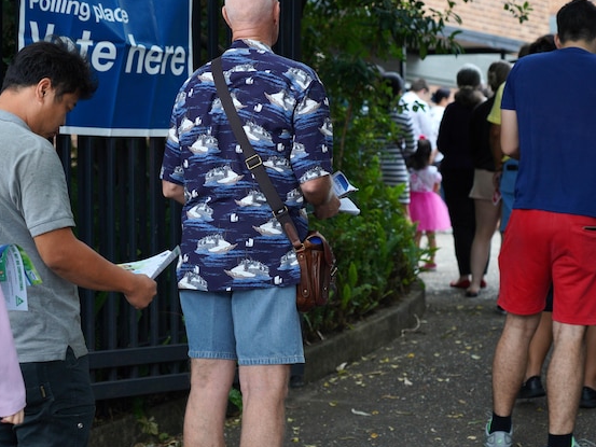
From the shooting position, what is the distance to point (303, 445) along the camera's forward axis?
548 centimetres

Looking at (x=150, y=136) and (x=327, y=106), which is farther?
(x=150, y=136)

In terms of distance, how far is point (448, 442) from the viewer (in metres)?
5.49

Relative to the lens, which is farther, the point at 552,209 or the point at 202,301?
the point at 552,209

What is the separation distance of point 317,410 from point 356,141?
260cm

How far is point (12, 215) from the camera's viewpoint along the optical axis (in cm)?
319

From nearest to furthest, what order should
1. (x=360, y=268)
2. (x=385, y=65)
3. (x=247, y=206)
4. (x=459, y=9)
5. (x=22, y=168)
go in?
(x=22, y=168), (x=247, y=206), (x=360, y=268), (x=385, y=65), (x=459, y=9)

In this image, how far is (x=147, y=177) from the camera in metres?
5.41

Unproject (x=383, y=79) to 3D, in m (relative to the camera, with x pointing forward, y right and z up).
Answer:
(8.51, 0.63, 1.08)

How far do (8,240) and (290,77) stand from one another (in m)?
1.13

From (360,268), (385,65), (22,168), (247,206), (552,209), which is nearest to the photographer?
(22,168)

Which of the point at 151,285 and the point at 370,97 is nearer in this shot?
the point at 151,285

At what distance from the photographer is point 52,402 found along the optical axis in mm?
3263

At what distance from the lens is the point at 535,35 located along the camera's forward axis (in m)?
21.7

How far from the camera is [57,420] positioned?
327 centimetres

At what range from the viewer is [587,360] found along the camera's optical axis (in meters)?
5.86

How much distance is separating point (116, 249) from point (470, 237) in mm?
4693

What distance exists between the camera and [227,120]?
149 inches

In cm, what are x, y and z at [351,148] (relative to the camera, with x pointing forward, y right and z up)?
(809, 38, 53)

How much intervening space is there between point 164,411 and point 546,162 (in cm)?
219

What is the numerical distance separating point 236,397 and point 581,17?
2.52 metres

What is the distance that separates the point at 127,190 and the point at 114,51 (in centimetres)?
64

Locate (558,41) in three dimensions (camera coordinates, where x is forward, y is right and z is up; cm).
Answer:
(511, 116, 81)
